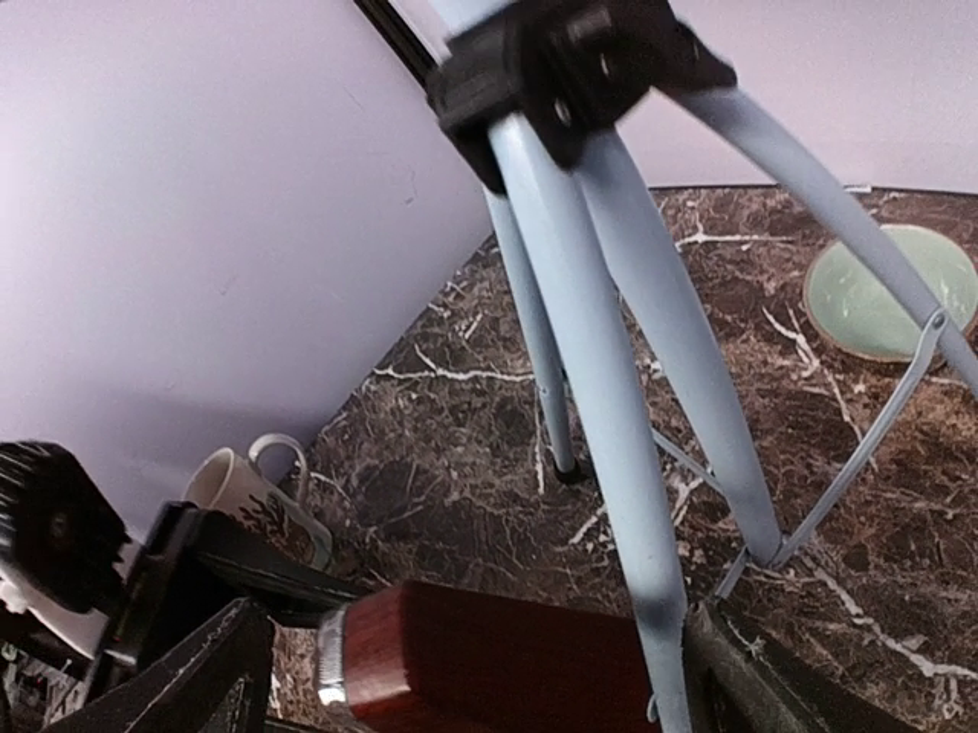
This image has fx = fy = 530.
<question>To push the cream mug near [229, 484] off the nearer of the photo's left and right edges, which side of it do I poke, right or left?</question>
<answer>right</answer>
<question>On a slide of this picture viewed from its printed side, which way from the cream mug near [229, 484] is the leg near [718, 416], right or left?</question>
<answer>right</answer>
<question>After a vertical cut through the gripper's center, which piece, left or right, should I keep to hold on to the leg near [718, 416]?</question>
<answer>right</answer>
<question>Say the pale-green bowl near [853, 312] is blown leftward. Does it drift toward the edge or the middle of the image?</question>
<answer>the middle</answer>
